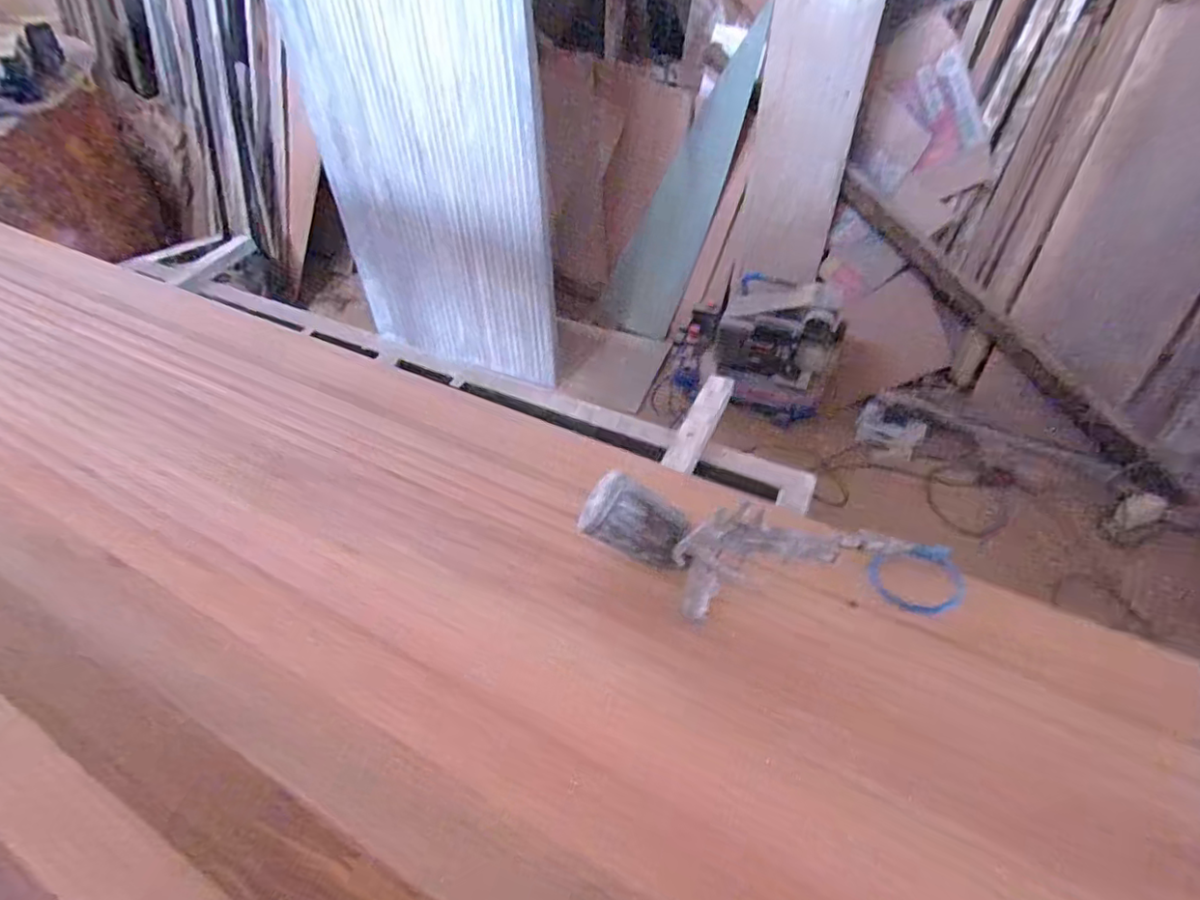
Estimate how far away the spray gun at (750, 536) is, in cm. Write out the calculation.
Edge pixels: (601, 477), (908, 554)
Actual size ≈ 32.1 cm
Size in pixels = √((908 - 601)² + (554 - 477)²) = 317 px
Focal length ≈ 590 px
Depth = focal length × actual size / size in pixels = 590 × 32.1 / 317 = 59.7 cm
